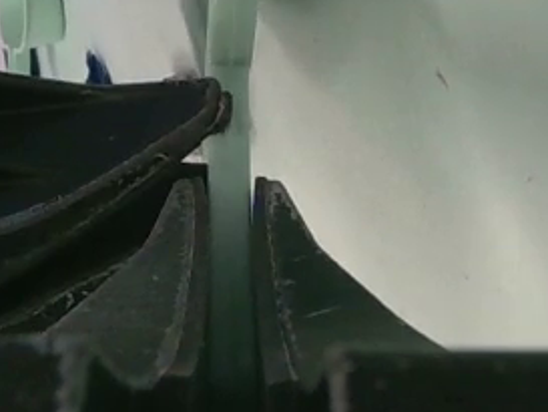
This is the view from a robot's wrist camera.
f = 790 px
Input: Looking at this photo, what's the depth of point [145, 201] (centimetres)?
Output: Somewhere near 15.3 centimetres.
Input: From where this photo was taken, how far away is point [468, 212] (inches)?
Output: It's roughly 8.2 inches from the lens.
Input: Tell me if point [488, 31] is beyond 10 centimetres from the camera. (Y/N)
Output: Y
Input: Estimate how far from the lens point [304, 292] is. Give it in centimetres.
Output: 9.2 centimetres from the camera.
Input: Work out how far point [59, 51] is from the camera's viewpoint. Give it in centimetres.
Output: Roughly 60.9 centimetres from the viewpoint.
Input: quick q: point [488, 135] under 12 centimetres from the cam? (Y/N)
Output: N
